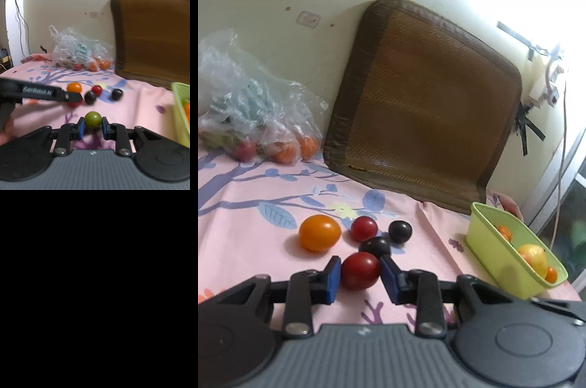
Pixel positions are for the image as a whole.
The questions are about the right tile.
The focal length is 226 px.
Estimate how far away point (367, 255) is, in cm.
15.3
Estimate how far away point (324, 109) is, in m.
0.341
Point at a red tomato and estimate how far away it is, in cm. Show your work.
Location: (359, 270)
Edge pixels: (360, 251), (360, 290)
Size in pixels = 290 - 251 = 39 px
Physical size ≈ 2.7 cm
Distance = focal length × physical size / size in pixels = 226 × 2.7 / 39 = 15.6 cm
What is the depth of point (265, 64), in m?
0.276
